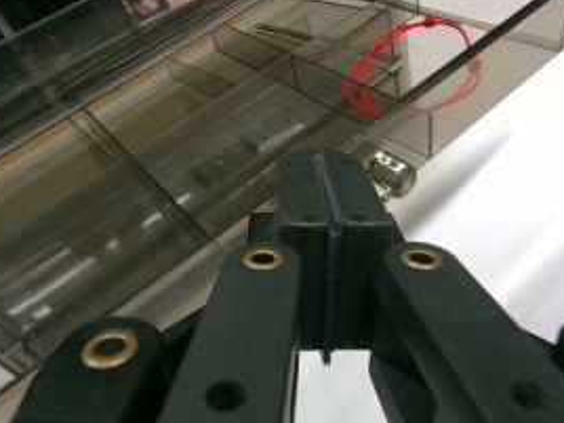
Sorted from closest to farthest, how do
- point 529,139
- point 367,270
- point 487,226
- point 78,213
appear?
1. point 367,270
2. point 78,213
3. point 487,226
4. point 529,139

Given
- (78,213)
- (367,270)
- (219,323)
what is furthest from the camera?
(78,213)

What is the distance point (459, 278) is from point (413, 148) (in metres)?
0.078

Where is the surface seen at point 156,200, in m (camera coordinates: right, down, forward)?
(-0.051, -0.004, 0.185)

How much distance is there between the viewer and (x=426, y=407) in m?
0.072

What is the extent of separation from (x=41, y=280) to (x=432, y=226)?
0.165 m

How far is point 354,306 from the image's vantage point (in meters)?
0.089

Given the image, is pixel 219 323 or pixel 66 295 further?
pixel 66 295

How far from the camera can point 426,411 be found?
0.235 feet

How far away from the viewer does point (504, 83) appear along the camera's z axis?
0.152 meters

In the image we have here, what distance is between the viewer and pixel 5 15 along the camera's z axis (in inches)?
54.69

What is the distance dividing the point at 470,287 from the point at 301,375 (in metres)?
0.121

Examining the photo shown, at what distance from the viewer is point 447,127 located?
0.480ft

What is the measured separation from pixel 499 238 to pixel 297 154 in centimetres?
12.2

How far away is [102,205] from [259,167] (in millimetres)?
67

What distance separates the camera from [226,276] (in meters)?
0.072

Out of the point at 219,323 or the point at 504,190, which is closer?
the point at 219,323

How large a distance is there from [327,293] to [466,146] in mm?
185

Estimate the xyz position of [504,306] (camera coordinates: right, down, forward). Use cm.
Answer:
(8.6, 3.7, 17.6)

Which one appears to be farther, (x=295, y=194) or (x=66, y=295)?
(x=66, y=295)

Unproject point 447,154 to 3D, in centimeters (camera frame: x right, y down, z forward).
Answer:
(8.8, -3.0, 24.2)

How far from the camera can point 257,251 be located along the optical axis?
0.079 meters

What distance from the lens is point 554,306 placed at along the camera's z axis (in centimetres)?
17.1
